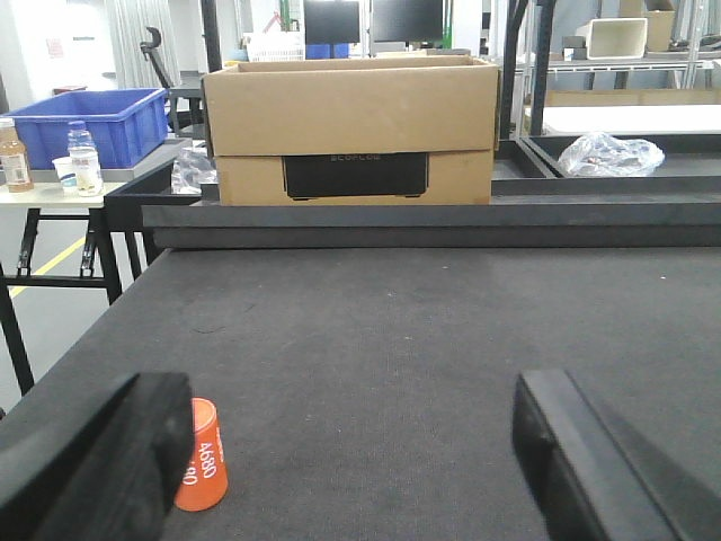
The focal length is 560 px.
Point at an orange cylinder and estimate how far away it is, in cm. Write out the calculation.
Pixel: (203, 460)
Opposite edges: (198, 510), (216, 407)
Span in the image = sqrt((216 - 198)**2 + (510 - 407)**2) = 105 px
True span ~ 8.2 cm
Distance from the camera = focal length * true span / span in the image = 560 * 8.2 / 105 = 43.7 cm
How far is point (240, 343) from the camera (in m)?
0.672
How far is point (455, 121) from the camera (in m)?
0.860
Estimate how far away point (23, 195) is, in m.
1.411
